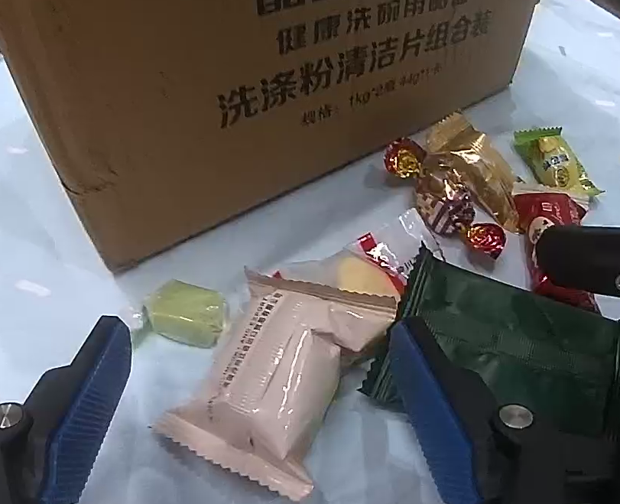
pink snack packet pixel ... <266, 375>
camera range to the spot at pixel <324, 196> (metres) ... 0.19
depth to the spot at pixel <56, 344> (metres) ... 0.15
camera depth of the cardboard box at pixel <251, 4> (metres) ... 0.11
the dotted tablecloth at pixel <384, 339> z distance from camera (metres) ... Dotted tablecloth not found
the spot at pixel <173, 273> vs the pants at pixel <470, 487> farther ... Not visible
